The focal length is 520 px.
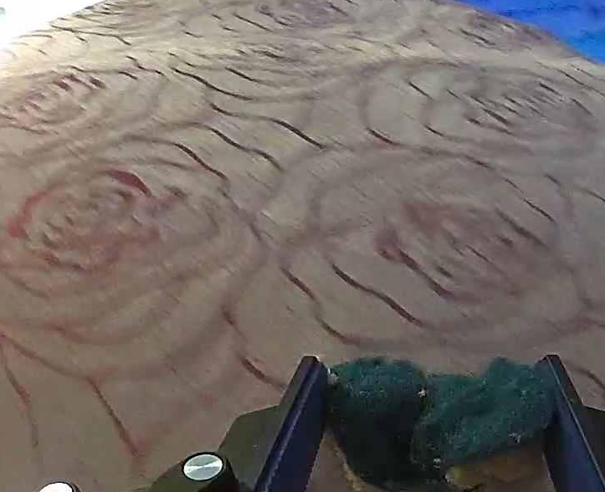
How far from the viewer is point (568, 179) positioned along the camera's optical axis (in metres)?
0.21

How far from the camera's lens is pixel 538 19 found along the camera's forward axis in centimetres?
69.5

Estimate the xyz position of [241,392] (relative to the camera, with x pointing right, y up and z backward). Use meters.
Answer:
(-0.019, -0.042, -0.147)

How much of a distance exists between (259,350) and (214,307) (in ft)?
0.07

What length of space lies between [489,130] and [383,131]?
5.4cm

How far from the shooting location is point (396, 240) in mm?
187

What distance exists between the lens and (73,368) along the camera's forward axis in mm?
149

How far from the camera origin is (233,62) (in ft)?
0.88

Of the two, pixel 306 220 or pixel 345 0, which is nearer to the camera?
pixel 306 220

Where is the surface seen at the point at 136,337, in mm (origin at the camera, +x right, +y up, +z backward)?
(-54, -28, -157)

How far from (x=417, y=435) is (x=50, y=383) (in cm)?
11.4

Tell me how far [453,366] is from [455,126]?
0.426ft

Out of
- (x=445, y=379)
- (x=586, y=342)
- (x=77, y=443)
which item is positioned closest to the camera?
(x=445, y=379)

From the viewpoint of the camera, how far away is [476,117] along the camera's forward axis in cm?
24.3

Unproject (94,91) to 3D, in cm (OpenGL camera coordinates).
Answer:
(-11.3, 7.9, -24.9)

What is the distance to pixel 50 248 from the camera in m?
0.18

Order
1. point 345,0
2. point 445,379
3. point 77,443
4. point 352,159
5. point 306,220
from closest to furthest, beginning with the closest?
point 445,379 → point 77,443 → point 306,220 → point 352,159 → point 345,0

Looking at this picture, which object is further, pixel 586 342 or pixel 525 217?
pixel 525 217

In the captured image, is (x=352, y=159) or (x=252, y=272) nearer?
(x=252, y=272)

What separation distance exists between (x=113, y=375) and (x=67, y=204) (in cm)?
8.1

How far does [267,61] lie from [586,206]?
181 mm

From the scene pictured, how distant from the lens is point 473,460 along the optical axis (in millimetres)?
89

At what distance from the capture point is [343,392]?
0.11 meters
